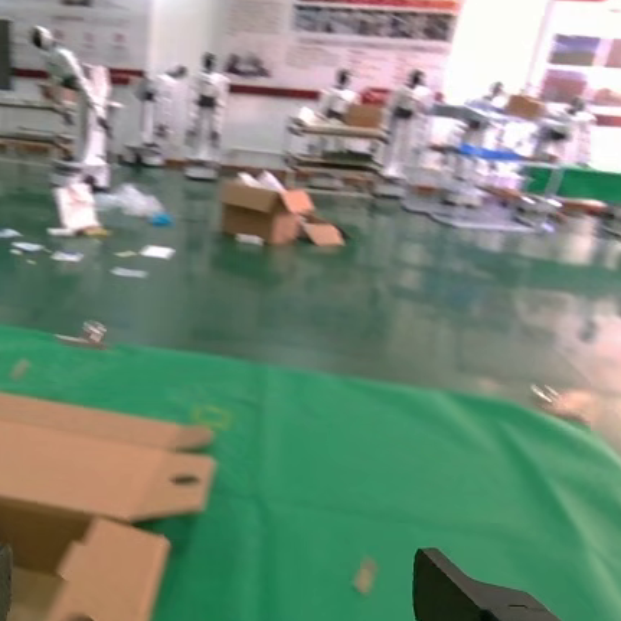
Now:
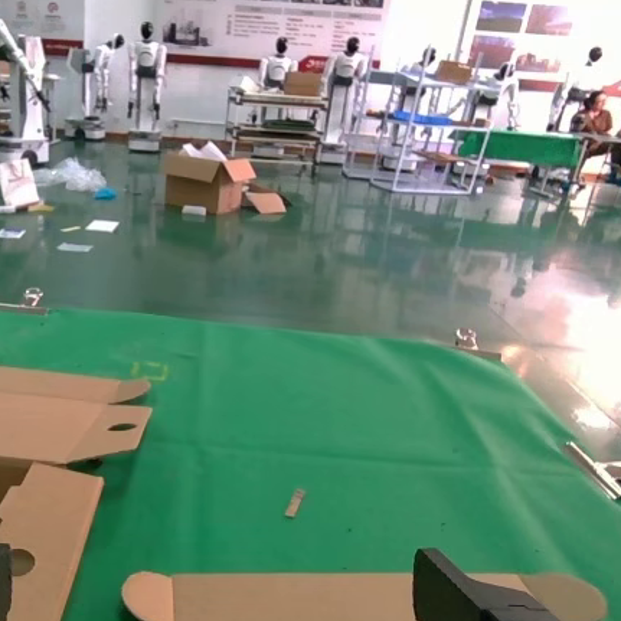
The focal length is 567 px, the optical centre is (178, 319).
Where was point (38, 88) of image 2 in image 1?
[100, 115]
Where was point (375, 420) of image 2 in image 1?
[449, 484]
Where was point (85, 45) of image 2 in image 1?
[148, 74]
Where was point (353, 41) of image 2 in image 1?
[417, 73]
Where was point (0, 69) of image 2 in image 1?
[65, 97]
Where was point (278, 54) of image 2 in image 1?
[339, 85]
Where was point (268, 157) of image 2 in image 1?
[325, 188]
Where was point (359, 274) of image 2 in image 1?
[416, 310]
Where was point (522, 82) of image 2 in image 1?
[596, 117]
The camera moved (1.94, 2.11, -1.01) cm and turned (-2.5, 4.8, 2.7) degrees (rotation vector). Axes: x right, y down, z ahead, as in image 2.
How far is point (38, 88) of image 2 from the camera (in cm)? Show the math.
Same point in image 1: (100, 115)
Lens distortion: small
With the camera's turn undone = (100, 115) rotated by (2.5, -4.8, -2.7) degrees = (39, 88)
Parallax in x = 39 - 38 = 1 px, too small to triangulate
Depth by eye: about 506.8 cm
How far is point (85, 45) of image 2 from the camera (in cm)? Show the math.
Same point in image 1: (148, 74)
Lens distortion: small
With the camera's turn undone = (148, 74) rotated by (2.5, -4.8, -2.7) degrees = (86, 45)
Parallax in x = 86 - 85 = 1 px, too small to triangulate
Depth by eye: about 586.6 cm
